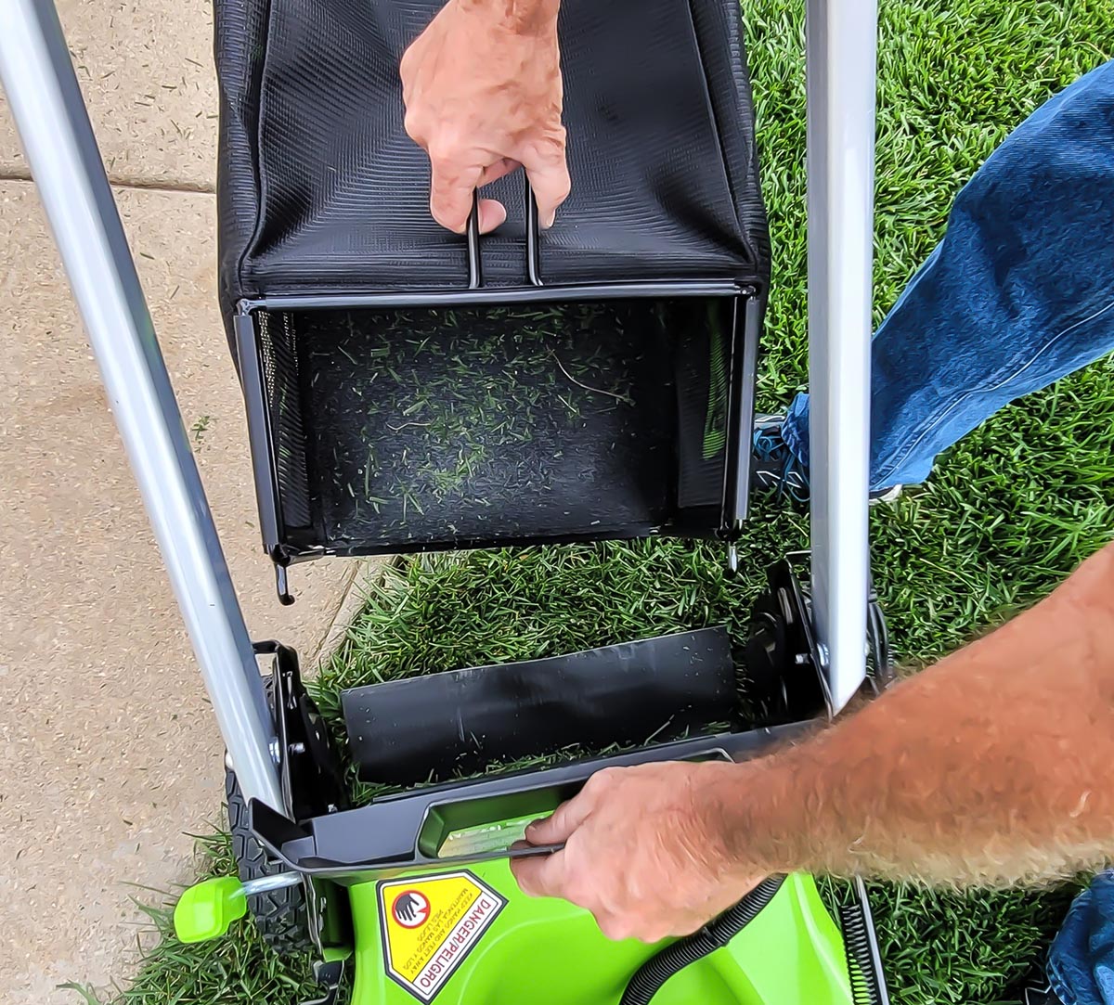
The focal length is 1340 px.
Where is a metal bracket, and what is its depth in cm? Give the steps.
Pixel: (303, 742)
Endpoints: (272, 639), (321, 814)
Apparent size = sqrt((321 - 272)^2 + (814 - 639)^2) = 182 px
Real size: about 13.3 cm
Depth = focal length * real size / apparent size = 1340 * 13.3 / 182 = 97.9 cm
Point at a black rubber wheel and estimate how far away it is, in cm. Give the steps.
Pixel: (255, 864)
Endpoints: (224, 775), (295, 950)
Apparent size = sqrt((295 - 224)^2 + (950 - 775)^2) = 189 px
Real size: about 13.4 cm
Depth = focal length * real size / apparent size = 1340 * 13.4 / 189 = 95.0 cm
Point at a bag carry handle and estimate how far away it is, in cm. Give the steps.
Pixel: (529, 240)
Endpoints: (468, 270), (537, 215)
Apparent size = sqrt((537 - 468)^2 + (270 - 215)^2) = 88 px
Real size: about 5.6 cm
Depth = focal length * real size / apparent size = 1340 * 5.6 / 88 = 85.3 cm
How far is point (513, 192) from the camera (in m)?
0.95
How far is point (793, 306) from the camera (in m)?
1.32
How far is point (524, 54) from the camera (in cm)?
75.9
